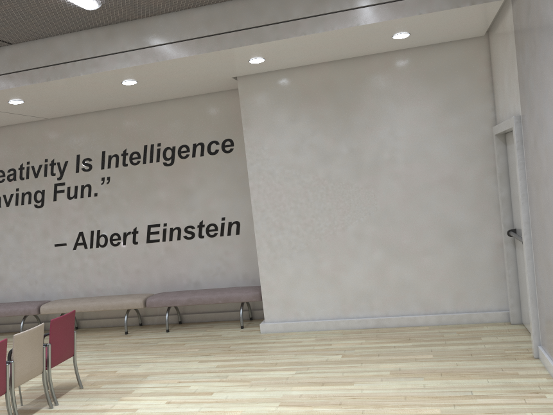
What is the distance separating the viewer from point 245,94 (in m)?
7.70

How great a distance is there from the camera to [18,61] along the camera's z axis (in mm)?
6709

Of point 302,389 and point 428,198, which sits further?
point 428,198

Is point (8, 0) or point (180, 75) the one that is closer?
point (8, 0)

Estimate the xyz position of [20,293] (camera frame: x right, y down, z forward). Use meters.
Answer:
(-4.41, 1.47, 9.67)

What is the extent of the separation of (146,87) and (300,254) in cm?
305

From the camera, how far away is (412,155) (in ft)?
23.8

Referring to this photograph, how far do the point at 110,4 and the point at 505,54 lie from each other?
13.5 ft

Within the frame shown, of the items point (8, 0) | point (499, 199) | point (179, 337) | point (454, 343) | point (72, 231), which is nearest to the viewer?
point (8, 0)

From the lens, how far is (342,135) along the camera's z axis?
7.45 meters

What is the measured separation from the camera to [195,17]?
6195 mm

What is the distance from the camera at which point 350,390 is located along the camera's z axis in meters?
5.33

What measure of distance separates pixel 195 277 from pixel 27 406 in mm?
3508

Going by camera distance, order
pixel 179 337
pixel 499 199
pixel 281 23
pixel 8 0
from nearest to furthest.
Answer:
pixel 8 0 < pixel 281 23 < pixel 499 199 < pixel 179 337

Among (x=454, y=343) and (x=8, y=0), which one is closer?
(x=8, y=0)

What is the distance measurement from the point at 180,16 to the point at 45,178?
4.53m

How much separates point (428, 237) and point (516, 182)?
51.3 inches

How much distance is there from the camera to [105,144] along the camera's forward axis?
9.14m

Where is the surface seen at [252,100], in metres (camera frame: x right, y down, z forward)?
(-0.33, -1.44, 7.68)

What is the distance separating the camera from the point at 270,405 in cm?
519

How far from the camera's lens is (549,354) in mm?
5299

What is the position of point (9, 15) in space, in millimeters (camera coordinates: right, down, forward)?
(-2696, -1940, 5723)

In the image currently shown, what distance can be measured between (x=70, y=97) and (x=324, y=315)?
14.9ft
